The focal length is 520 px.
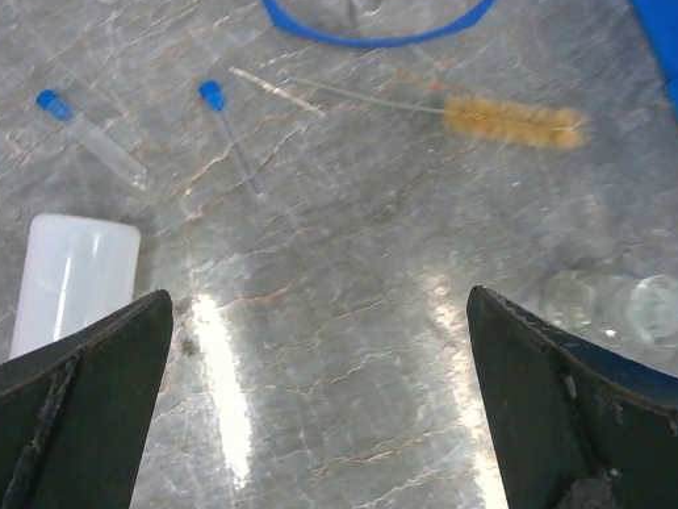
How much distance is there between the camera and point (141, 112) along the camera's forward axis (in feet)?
1.083

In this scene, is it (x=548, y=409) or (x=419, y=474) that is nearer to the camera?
(x=548, y=409)

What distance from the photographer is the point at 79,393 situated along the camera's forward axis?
93 millimetres

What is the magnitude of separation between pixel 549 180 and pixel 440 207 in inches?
3.11

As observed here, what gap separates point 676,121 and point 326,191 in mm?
254

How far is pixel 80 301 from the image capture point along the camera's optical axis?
271mm

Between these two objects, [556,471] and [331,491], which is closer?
[556,471]

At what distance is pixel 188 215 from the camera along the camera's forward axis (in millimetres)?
330

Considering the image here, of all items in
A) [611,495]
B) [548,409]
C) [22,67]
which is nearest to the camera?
[611,495]

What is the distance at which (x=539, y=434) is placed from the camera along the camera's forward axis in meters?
0.103

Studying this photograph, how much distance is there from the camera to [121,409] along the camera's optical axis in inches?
4.44

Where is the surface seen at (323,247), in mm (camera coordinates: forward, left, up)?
(338, 10, 4)

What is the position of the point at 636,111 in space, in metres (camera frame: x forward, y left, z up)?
(0.363, -0.210, 0.101)

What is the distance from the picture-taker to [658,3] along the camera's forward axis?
0.341m

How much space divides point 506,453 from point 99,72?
12.97 inches

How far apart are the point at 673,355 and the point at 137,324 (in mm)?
368

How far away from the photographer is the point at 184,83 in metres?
0.333

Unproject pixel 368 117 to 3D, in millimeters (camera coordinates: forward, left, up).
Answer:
(344, -20, 92)

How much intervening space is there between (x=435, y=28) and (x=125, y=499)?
1.101ft

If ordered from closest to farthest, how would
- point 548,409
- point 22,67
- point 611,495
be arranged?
point 611,495 < point 548,409 < point 22,67

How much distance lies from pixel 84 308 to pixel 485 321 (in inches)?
8.68

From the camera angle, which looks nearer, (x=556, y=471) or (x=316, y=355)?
(x=556, y=471)

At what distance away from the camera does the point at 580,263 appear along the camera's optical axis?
1.163ft
